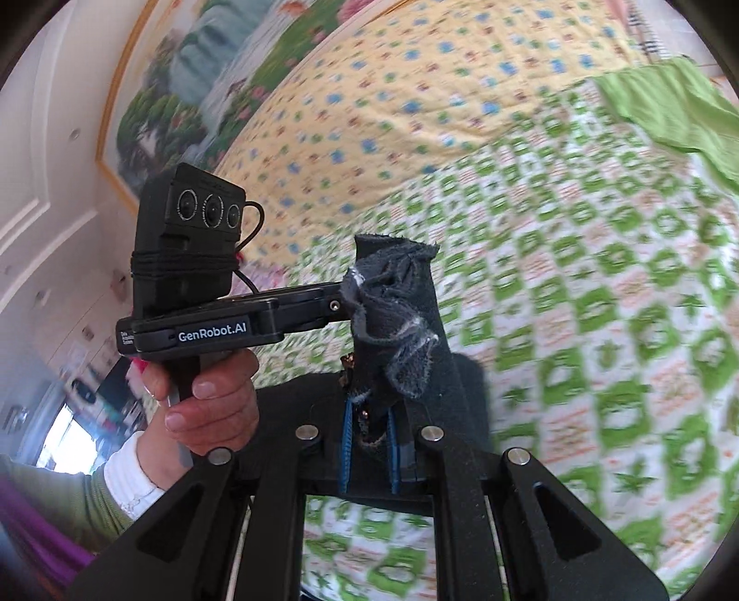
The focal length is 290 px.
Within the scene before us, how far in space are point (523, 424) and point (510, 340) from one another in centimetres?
8.4

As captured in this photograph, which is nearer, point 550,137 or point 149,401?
point 550,137

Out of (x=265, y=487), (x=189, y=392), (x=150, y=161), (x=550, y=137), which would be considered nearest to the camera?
(x=265, y=487)

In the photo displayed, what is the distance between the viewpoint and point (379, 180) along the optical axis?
584 millimetres

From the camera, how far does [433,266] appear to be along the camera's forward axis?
0.421 m

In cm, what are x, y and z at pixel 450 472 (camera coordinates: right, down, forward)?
(2.1, 4.2, 6.1)

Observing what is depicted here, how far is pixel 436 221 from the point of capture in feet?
1.565

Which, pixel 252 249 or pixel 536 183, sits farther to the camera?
pixel 252 249

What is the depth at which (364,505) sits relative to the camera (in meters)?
0.209

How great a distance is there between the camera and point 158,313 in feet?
0.383

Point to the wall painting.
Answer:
(194, 79)

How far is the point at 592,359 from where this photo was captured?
0.499 feet

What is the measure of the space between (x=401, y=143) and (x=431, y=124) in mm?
75

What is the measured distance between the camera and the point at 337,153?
560 millimetres

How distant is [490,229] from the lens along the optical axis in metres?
0.382

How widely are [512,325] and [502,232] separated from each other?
17.3cm

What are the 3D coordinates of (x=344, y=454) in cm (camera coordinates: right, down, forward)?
(-0.7, 4.2, 7.3)

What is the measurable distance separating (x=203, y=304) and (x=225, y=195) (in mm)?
63
